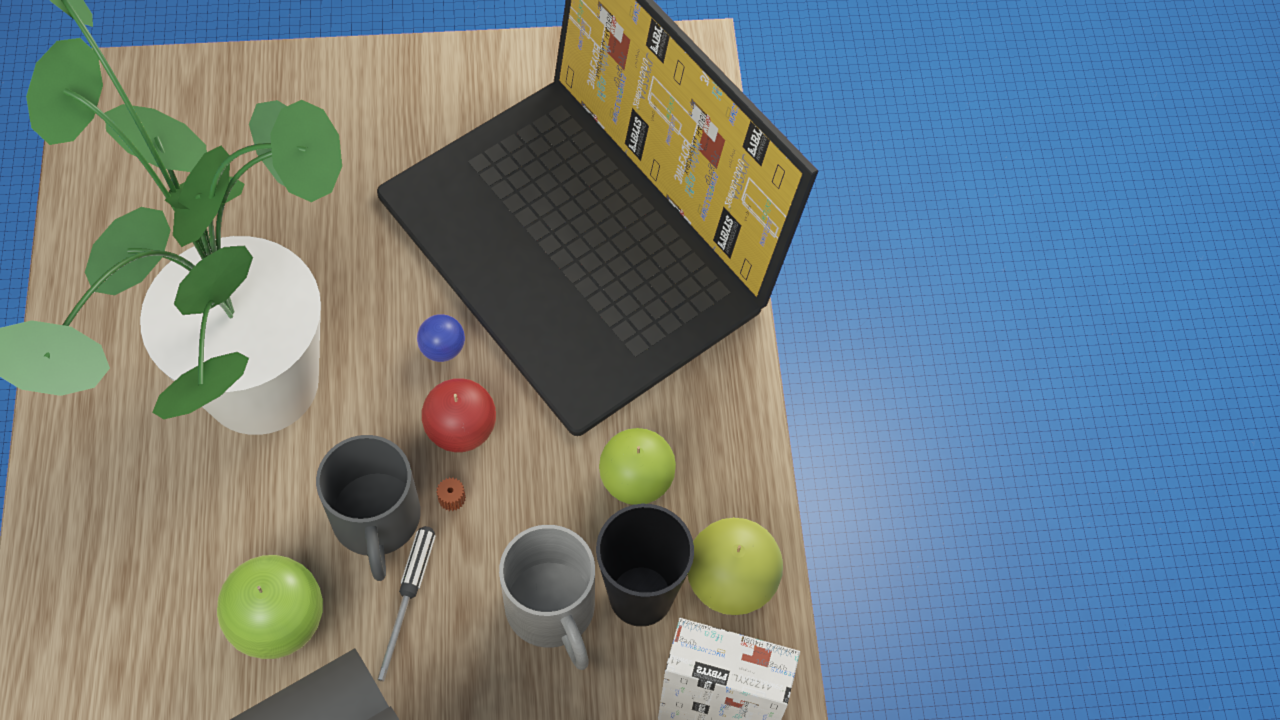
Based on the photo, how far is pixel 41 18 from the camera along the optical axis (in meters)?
2.455

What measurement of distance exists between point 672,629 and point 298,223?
0.526 m

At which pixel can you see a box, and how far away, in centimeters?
[725,676], 113.1 centimeters

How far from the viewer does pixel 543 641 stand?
128.0cm

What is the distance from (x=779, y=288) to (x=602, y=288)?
86.6 centimetres

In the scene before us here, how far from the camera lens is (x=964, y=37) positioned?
2.489 meters

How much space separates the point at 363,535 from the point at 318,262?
0.301 metres

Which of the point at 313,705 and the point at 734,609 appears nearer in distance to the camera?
the point at 313,705

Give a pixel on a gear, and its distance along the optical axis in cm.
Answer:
(451,494), 133.4 cm

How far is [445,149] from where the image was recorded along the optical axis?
1503 mm

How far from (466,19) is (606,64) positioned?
3.581 ft

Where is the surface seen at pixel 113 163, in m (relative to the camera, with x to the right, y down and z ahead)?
(-0.505, -0.189, 1.500)

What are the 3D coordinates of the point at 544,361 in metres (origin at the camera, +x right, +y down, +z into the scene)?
(-0.086, 0.001, 1.403)

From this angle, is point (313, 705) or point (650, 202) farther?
point (650, 202)

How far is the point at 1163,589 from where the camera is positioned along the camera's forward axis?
2.077m

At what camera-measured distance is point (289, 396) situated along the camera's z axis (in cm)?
131.7

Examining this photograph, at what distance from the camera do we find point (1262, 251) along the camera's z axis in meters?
2.322

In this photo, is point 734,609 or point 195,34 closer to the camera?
point 734,609

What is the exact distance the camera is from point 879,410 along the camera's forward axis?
2.185m
